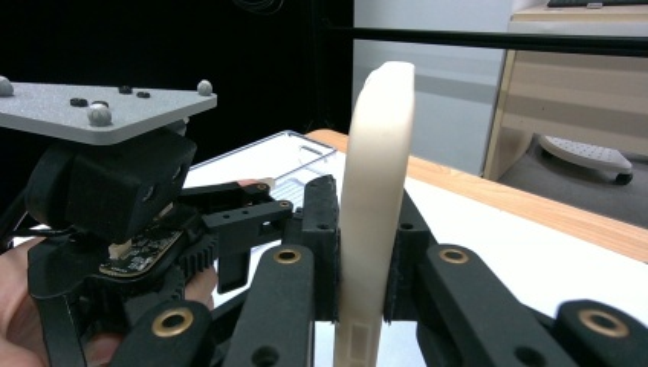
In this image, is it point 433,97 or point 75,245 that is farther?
point 433,97

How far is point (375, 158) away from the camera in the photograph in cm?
7.0

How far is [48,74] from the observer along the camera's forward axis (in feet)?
3.22

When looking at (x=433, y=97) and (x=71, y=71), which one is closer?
(x=71, y=71)

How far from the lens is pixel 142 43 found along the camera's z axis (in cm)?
112.2

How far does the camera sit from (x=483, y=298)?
2.37 inches

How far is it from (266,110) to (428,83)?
0.74 meters

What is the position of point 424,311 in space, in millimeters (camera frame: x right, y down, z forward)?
(23, 30, 76)

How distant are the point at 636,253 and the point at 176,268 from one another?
17.53 inches

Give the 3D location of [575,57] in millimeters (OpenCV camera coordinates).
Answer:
(841, -419, 1098)

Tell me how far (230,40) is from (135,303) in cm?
139.1

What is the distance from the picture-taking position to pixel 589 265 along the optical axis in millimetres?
310

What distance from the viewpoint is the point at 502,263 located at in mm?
321

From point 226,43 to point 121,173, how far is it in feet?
4.49

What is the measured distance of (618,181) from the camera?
59.49 inches

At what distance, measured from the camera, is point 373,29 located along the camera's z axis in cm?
125.5

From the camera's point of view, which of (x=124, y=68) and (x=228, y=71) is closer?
(x=124, y=68)

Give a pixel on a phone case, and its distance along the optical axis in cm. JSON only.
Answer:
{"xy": [375, 190], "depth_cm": 7.3}
